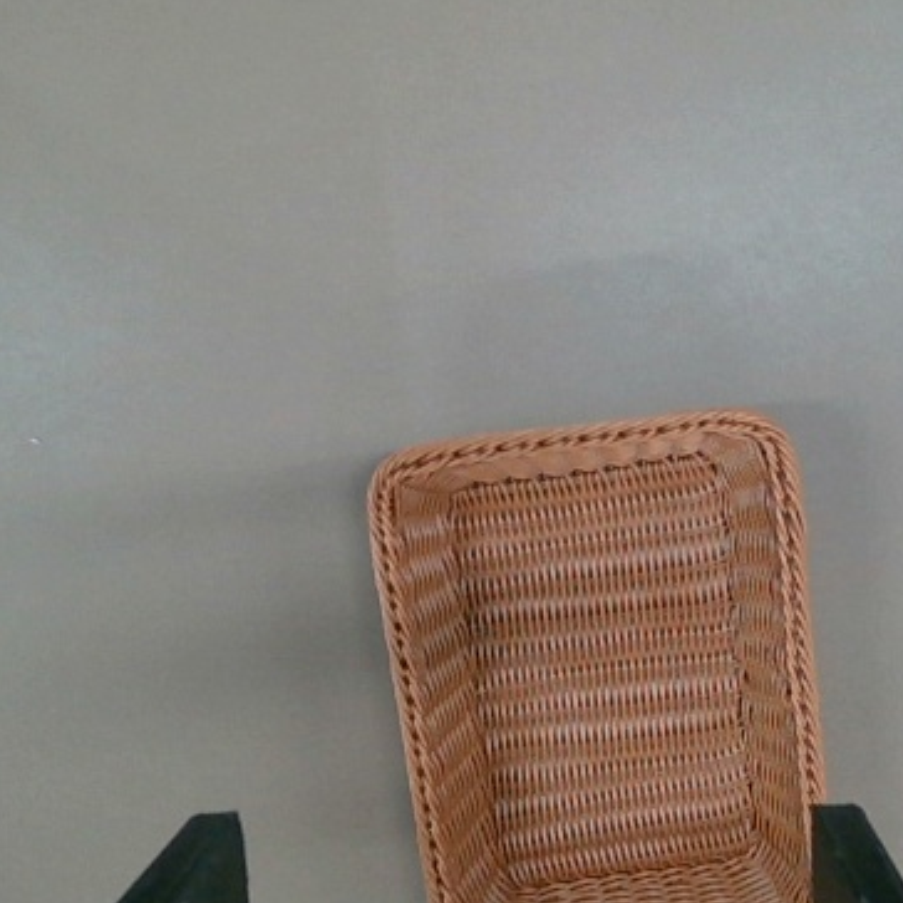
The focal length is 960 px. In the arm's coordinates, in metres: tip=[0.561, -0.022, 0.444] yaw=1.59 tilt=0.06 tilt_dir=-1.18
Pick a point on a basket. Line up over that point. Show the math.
Basket: pixel (430, 695)
Going straight down, the gripper lands at: (607, 475)
Error right in the picture ~ -0.106 m
Error up in the picture ~ -0.127 m
Picture right, in the arm's axes = (cos(yaw), sin(yaw)) = (cos(1.59), sin(1.59)) = (-0.019, 1.000)
Picture up, in the arm's axes = (-sin(yaw), cos(yaw)) = (-1.000, -0.019)
Move = error right * picture right + error up * picture up = -0.106 * (-0.019, 1.000) + (-0.127) * (-1.000, -0.019) = (0.129, -0.104) m
Target = tip + move = (0.561, -0.022) + (0.129, -0.104) = (0.690, -0.126) m
Length of the move = sqrt(0.129**2 + (-0.104)**2) = 0.166 m
Lined up before the move (within 0.02 m)? 0.166 >= 0.02, so no
